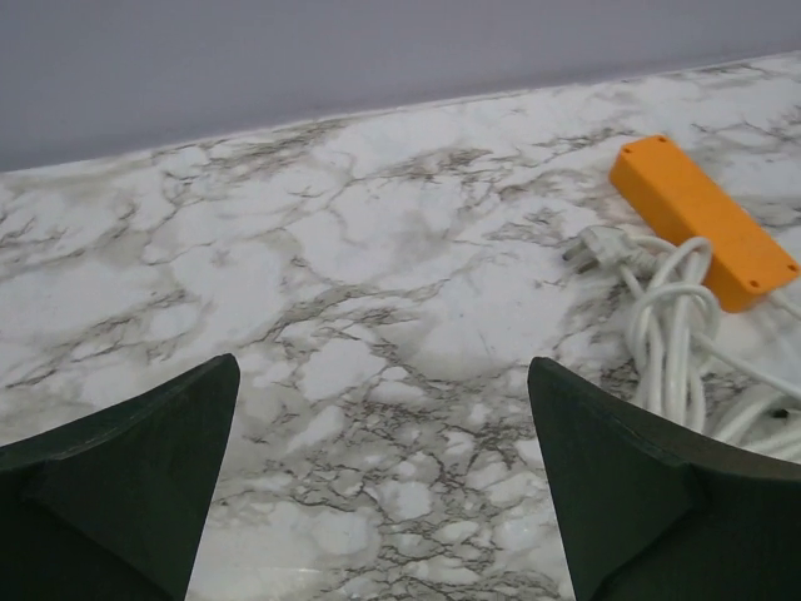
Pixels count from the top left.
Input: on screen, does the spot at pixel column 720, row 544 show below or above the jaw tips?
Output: below
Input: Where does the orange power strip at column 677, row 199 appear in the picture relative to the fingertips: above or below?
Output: above
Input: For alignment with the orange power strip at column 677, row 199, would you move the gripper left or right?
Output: right
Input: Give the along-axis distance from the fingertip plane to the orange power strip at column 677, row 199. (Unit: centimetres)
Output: around 22.3 centimetres
